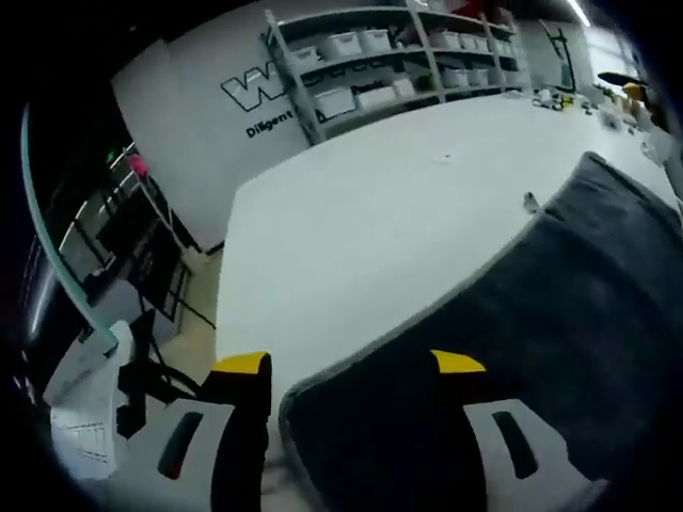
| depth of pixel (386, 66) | 206.9 cm |
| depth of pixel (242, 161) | 212.2 cm |
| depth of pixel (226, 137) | 191.1 cm |
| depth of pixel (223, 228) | 224.5 cm |
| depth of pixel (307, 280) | 26.5 cm |
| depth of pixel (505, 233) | 21.0 cm |
